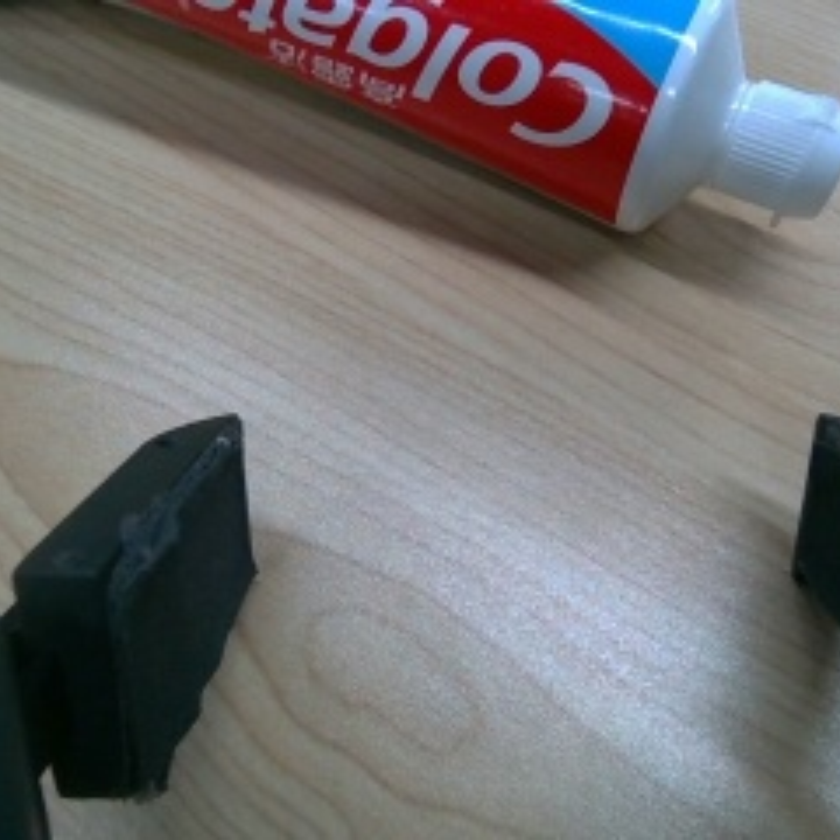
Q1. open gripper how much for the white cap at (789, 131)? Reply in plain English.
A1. Approximately 17 millimetres.

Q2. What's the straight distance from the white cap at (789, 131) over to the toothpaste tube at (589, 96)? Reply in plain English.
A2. Close to 30 millimetres.

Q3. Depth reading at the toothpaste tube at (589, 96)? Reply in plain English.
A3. Maybe 107 millimetres.

